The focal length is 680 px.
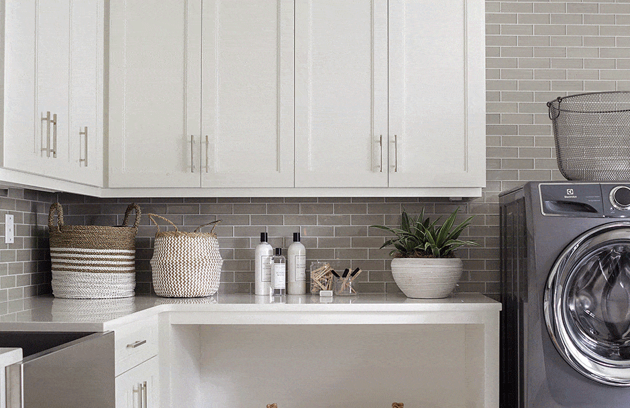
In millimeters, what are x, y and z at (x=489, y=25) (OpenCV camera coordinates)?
(797, -814, 3175)

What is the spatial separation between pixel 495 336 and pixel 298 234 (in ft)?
3.18

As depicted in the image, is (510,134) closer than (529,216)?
No

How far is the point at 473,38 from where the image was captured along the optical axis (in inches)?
112

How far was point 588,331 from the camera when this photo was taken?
2.37m

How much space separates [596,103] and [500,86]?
1.71 ft

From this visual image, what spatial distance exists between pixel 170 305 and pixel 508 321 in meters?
1.34

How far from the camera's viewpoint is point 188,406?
284 centimetres

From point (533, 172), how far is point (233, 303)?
1494 mm

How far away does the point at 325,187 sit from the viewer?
2837 millimetres

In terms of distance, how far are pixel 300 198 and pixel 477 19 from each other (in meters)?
1.08

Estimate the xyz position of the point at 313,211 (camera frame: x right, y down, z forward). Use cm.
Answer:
(-1, 4, 314)

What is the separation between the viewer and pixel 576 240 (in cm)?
235

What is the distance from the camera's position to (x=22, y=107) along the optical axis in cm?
216

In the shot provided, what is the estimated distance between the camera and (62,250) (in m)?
2.69

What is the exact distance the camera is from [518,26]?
3167 mm

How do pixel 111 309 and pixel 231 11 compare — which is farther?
pixel 231 11

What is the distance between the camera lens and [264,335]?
3089 millimetres

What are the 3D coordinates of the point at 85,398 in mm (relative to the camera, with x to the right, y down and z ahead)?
(-580, 494, 1712)

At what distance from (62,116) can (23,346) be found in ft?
2.93

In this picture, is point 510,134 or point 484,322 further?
point 510,134
